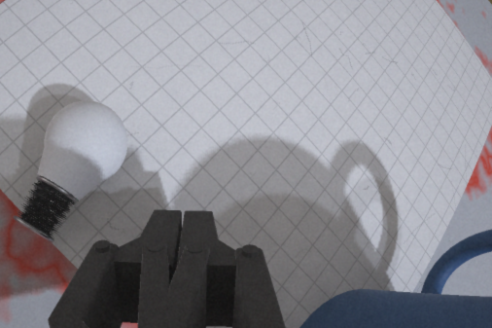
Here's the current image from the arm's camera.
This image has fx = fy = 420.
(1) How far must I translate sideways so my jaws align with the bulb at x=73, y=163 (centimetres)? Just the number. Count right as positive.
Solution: -3.4
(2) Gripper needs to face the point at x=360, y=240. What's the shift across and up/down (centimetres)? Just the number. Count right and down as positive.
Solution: [+8.1, +2.6]
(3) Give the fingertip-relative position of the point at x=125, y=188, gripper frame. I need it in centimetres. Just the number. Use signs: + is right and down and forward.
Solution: [-2.3, -1.0, +2.0]
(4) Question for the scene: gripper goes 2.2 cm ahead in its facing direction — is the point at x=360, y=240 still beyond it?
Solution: yep
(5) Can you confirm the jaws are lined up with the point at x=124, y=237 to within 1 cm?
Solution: nope
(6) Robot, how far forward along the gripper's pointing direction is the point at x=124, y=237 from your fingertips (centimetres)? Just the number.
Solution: 0.9
